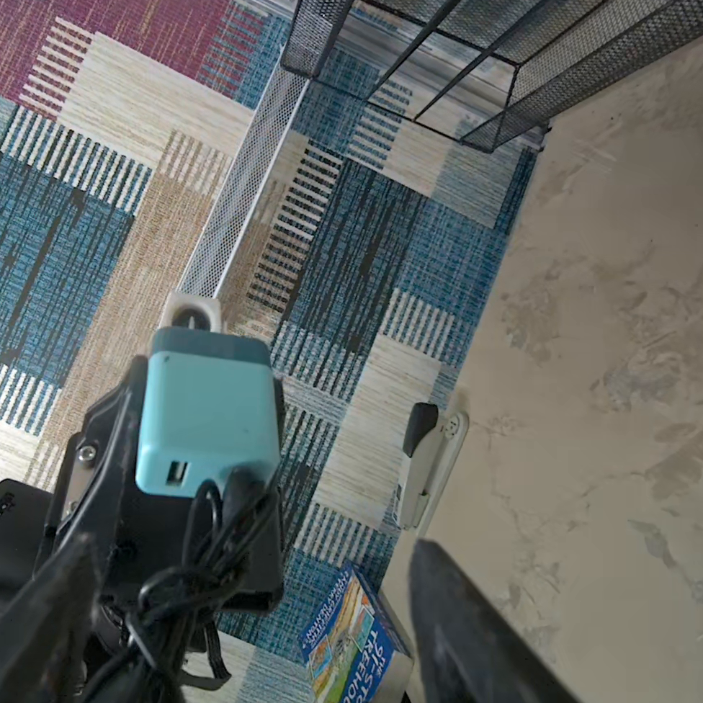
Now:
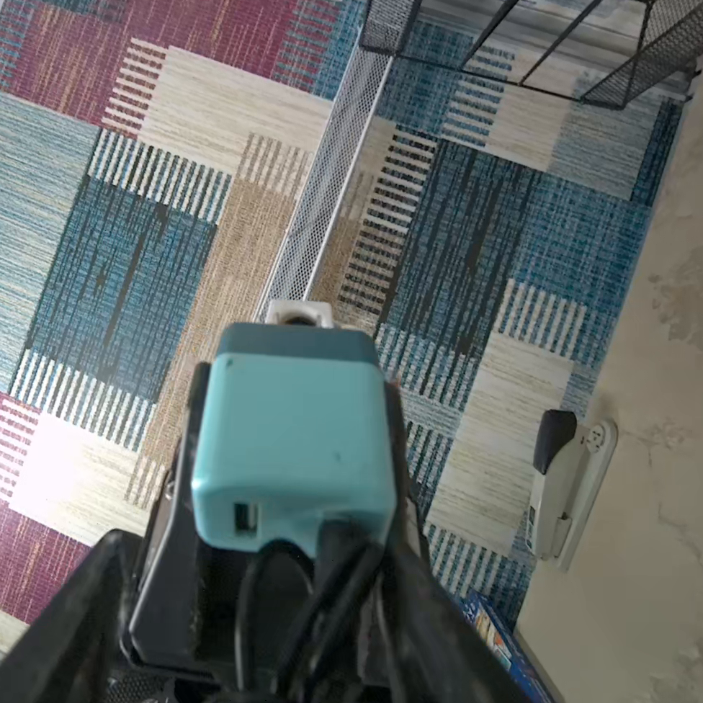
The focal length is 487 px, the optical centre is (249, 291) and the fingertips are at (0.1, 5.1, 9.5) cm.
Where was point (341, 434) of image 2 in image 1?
[247, 416]
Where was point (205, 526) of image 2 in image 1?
[145, 478]
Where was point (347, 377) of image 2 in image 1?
[251, 374]
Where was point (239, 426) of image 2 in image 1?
[177, 406]
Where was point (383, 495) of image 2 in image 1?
[272, 455]
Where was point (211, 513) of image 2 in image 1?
[152, 468]
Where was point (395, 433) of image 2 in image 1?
[279, 418]
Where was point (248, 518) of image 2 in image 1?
[177, 472]
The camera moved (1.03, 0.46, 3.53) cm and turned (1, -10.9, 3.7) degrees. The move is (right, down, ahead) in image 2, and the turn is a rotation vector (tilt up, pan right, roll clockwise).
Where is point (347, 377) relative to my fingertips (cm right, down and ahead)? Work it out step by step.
Match in image 1: (251, 374)
Lens distortion: small
Corrected for the turn = (251, 374) rotated by (-1, 10.9, -3.7) degrees = (351, 381)
Parallax in x = 351 - 347 = 4 px, too small to triangulate
Depth by eye: about 10.1 cm
Right of the camera = (x - centre x) * depth / focal length = (347 - 249) * 10.1 / 487 = 2.0 cm
Down from the camera = (y - centre y) * depth / focal length = (377 - 291) * 10.1 / 487 = 1.8 cm
Offset = (right, down, depth) - fingertips = (2.0, 1.8, 10.1) - (0.1, 5.1, 9.5) = (1.9, -3.3, 0.6) cm
Between the fingers? no
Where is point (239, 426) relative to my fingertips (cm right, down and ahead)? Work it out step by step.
Match in image 1: (177, 406)
Lens distortion: small
Corrected for the turn = (177, 406) rotated by (-1, 10.9, -3.7) degrees = (278, 415)
Parallax in x = 278 - 239 = 39 px
Pixels from centre = 278 - 249 = 29 px
Depth = (focal length * move right - pixels from centre * move ahead) / parallax = (487 * 1.03 - 29 * 3.53) / 39 = (501.61 - 102.37) / 39 = 399.24 / 39 = 10.2 cm
Right of the camera: about -0.2 cm
Down from the camera: about 2.7 cm
Offset = (right, down, depth) - fingertips = (-0.2, 2.7, 10.2) - (0.1, 5.1, 9.5) = (-0.3, -2.4, 0.7) cm
Between the fingers? no
